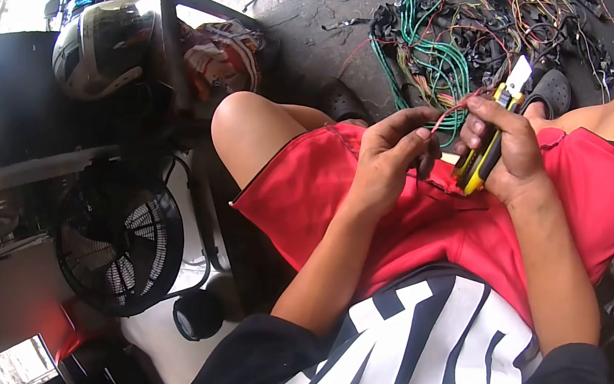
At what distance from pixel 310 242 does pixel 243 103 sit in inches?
7.81

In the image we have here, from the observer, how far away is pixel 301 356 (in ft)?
0.89

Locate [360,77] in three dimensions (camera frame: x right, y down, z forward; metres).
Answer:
(0.163, -0.354, 0.822)

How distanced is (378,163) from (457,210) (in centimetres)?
14.9

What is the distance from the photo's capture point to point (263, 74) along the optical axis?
996 millimetres

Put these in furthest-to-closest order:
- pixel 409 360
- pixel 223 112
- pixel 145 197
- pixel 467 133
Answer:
pixel 145 197, pixel 223 112, pixel 467 133, pixel 409 360

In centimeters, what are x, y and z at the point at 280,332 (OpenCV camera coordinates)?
(-3.2, 16.4, 30.7)

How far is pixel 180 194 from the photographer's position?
3.669 ft

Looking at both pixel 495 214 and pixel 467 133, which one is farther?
pixel 495 214

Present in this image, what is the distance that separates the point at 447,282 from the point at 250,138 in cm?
28.3

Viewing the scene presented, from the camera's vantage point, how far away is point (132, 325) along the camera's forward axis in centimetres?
178.3

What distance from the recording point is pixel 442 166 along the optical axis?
1.207 feet

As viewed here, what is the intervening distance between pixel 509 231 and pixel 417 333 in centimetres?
17.6

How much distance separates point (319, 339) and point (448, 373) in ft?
0.50

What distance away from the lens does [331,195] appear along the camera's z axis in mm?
342

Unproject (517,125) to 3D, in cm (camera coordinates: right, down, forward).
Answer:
(18.5, -6.2, 19.7)

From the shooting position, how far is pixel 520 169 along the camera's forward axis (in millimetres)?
207

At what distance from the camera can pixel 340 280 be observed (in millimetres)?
298

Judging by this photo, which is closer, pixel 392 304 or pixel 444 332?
pixel 444 332

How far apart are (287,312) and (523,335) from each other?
0.914 feet

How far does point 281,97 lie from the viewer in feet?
3.19

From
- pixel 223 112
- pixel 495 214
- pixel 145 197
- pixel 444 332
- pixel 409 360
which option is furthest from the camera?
pixel 145 197

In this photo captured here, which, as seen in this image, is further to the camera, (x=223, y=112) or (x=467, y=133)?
(x=223, y=112)
